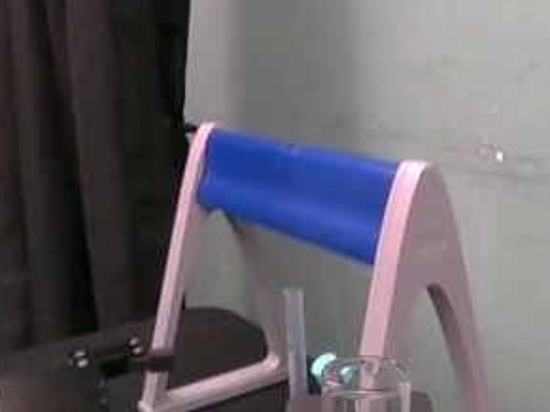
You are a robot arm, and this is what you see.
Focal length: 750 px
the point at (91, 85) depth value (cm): 103
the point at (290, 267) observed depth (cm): 139
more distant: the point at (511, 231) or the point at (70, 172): point at (70, 172)
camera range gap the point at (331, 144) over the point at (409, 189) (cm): 73
